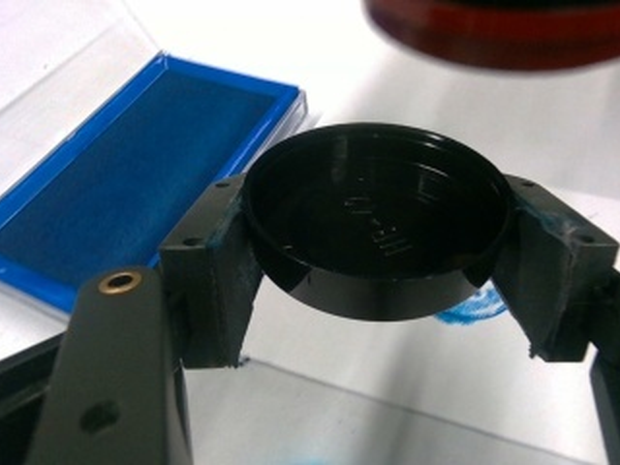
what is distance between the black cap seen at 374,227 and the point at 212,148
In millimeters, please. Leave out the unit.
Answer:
109
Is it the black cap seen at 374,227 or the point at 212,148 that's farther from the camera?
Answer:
point at 212,148
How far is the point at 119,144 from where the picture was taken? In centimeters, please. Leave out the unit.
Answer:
19.7
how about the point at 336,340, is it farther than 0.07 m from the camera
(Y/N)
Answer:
Y
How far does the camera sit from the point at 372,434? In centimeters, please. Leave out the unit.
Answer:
12.9
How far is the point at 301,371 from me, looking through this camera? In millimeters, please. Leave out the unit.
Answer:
143
